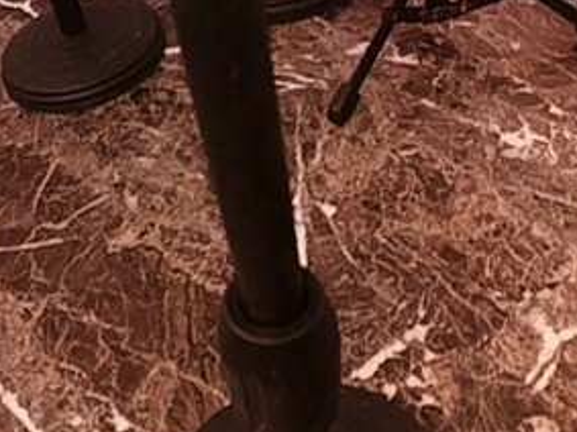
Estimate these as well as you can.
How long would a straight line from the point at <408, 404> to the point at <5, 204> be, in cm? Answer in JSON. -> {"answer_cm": 23.1}
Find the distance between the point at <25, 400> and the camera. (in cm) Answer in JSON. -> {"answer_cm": 27.8}
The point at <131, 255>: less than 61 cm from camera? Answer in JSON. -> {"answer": true}
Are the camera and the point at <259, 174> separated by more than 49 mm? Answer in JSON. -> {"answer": true}
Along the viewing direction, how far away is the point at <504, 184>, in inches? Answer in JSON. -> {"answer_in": 13.3}
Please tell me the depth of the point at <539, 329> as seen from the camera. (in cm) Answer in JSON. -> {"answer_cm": 28.5}
